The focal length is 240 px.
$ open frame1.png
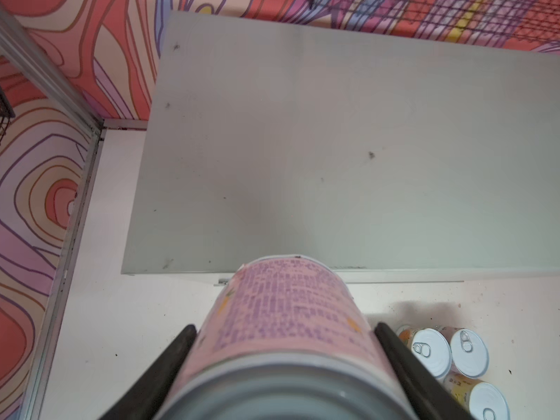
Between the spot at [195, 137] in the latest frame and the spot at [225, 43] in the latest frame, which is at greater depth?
The spot at [225, 43] in the latest frame.

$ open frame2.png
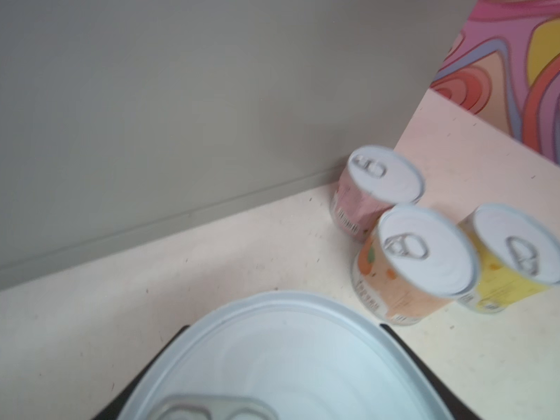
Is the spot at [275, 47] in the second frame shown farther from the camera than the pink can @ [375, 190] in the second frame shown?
No.

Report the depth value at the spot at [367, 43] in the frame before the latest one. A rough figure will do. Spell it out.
Twenty-two centimetres.

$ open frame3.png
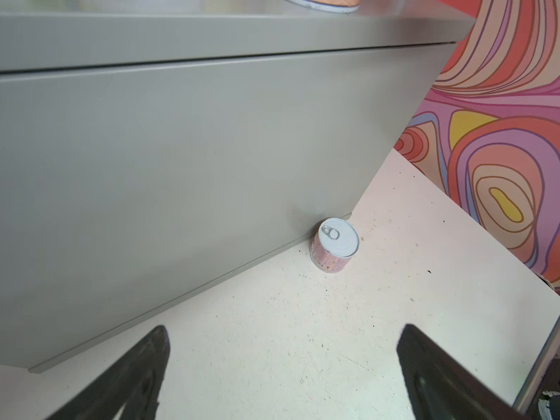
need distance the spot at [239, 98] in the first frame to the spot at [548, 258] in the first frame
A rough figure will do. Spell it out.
Twenty-six centimetres.

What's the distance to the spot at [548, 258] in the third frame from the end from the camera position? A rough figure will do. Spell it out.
Seventeen centimetres.

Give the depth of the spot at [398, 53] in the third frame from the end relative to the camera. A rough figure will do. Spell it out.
Twenty-two centimetres.

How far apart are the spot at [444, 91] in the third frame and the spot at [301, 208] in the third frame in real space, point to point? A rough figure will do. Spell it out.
Fifty-five centimetres.

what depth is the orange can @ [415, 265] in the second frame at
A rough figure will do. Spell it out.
Seventeen centimetres.

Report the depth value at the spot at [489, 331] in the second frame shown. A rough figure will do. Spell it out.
Twenty-one centimetres.

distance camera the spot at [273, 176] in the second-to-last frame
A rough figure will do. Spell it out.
Twenty-four centimetres.

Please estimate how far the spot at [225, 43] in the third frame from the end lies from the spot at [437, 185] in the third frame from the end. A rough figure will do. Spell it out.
Twenty-one centimetres.

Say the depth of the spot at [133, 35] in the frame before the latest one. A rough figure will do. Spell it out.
Eleven centimetres.

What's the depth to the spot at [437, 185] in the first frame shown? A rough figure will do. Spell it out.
Eighteen centimetres.

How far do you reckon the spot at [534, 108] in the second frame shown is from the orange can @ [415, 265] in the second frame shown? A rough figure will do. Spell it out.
Fifty-three centimetres.

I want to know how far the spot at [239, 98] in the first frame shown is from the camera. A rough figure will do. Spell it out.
Nineteen centimetres.

